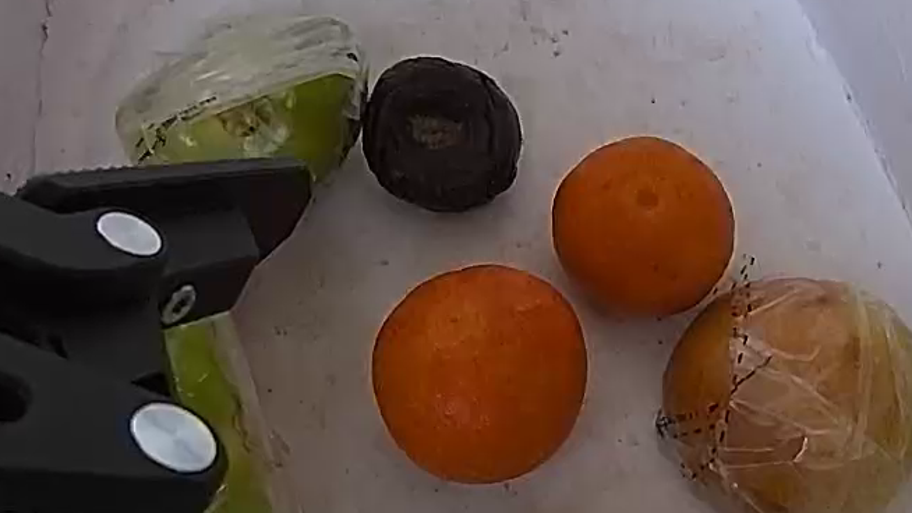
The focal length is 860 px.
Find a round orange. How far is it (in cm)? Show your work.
Pixel: (481, 358)
Opposite edges: (479, 266), (479, 483)
Size in the image = 483 - 266 = 217 px
Physical size ≈ 4.2 cm
Distance from the camera = focal length * physical size / size in the image = 860 * 4.2 / 217 = 16.6 cm
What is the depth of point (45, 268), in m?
0.066
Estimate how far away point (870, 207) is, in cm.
22.0
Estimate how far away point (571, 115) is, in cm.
22.5
